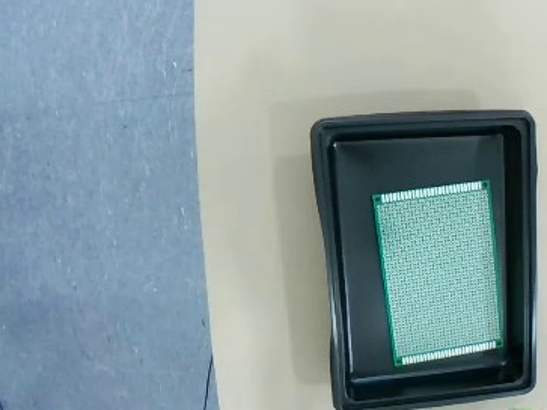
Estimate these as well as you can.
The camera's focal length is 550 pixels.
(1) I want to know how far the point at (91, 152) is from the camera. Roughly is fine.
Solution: 124 cm
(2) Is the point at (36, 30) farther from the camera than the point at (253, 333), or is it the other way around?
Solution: the point at (36, 30)
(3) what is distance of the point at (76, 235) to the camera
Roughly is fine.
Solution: 126 cm
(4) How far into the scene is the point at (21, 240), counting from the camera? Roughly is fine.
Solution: 127 cm
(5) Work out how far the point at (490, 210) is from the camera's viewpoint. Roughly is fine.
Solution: 34 cm
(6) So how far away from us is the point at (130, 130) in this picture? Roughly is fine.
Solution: 123 cm
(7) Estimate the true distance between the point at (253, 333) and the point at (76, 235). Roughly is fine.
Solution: 102 cm
